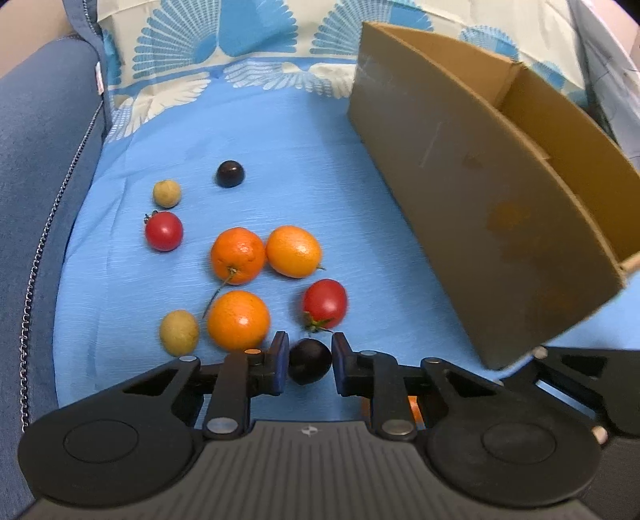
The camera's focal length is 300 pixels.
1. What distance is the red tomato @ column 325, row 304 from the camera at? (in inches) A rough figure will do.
7 inches.
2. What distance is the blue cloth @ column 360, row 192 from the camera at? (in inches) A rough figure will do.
11 inches.
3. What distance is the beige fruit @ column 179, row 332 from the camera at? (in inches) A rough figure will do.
7 inches.
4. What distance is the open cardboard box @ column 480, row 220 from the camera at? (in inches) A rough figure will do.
7 inches.
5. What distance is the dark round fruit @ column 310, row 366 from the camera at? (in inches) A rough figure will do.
6 inches.
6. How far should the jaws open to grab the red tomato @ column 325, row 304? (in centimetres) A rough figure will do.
3 centimetres.
